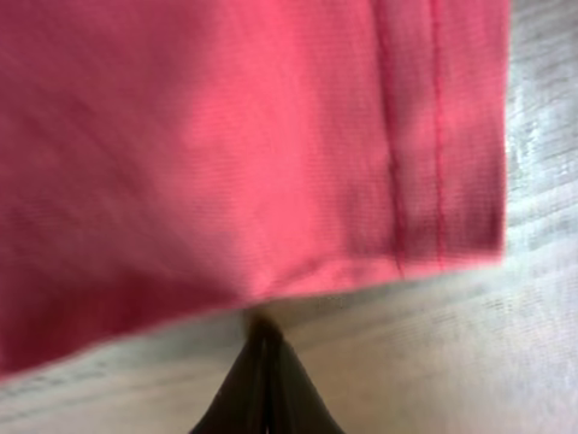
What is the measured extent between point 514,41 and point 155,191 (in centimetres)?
5.8

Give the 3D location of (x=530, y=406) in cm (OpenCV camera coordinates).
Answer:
(7.9, 6.2, 13.1)

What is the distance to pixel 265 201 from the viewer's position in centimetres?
6.6

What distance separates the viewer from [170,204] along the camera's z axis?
65 mm

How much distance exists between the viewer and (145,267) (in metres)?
0.072

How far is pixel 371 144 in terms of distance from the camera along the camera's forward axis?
0.063 m

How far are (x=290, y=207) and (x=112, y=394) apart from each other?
3.03 inches

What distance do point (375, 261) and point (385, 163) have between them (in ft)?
0.064

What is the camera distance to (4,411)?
0.336 feet

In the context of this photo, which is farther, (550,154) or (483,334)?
(483,334)

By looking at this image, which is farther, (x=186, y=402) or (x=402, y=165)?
(x=186, y=402)

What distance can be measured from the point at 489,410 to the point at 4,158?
0.150m

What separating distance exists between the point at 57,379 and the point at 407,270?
0.294 ft

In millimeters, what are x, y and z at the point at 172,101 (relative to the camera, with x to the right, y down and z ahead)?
(-17, -17, 55)

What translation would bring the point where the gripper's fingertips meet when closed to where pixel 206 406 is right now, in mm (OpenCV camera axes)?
(-18, 20, 16)

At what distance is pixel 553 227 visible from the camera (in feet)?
0.268

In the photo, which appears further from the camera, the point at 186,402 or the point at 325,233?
the point at 186,402

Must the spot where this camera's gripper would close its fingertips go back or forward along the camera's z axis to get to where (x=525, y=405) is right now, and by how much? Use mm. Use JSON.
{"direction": "forward", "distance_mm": 36}

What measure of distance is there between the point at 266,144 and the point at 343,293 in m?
0.041

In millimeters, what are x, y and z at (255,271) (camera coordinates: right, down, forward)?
(-6, 10, 73)

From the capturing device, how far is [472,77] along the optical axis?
0.188 ft

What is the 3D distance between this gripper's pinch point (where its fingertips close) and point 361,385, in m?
0.034

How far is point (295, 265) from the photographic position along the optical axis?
0.074 meters

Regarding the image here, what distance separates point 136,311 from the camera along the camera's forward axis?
7.7 centimetres

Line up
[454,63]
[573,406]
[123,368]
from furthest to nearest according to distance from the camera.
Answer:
[573,406] → [123,368] → [454,63]

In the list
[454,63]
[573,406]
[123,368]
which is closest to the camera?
[454,63]

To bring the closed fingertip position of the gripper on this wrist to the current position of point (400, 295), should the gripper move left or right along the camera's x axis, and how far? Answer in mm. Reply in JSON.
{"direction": "right", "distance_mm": 31}
